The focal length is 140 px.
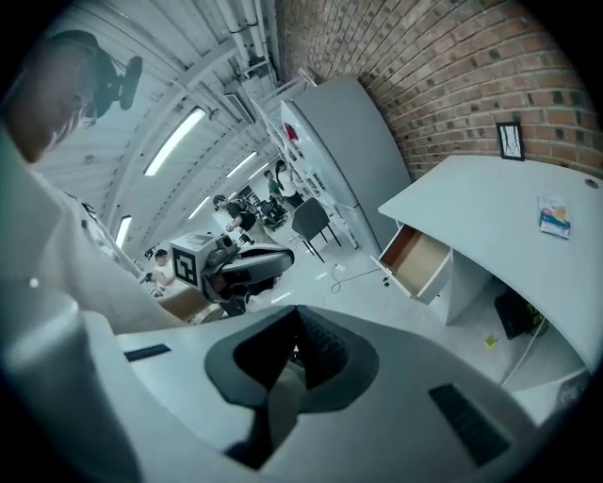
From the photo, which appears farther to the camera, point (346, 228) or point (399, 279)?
point (346, 228)

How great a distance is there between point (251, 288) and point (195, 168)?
4.14 metres

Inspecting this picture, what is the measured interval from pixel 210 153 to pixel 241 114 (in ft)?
4.50

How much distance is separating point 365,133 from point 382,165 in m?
0.25

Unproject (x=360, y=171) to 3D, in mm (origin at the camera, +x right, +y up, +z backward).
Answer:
(405, 450, -859)

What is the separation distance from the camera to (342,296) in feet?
4.21

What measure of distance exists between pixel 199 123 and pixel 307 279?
3228 millimetres

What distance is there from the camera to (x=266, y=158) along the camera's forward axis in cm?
386.7

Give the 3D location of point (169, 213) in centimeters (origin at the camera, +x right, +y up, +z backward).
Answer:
(-408.9, 77.4, -349.0)

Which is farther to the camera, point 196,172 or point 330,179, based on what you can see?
point 196,172

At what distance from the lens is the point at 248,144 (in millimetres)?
3522

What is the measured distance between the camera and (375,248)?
3.545ft

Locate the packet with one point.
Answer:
[554,217]

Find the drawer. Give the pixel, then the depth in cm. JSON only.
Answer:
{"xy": [419, 259], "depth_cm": 54.4}

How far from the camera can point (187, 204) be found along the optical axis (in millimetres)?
3733

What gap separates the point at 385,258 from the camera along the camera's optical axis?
2.137 feet

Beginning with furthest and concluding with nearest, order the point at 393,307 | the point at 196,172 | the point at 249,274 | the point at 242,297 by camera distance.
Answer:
the point at 196,172 > the point at 393,307 > the point at 242,297 > the point at 249,274

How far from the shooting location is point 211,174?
3639 millimetres

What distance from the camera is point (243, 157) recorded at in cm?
377.0
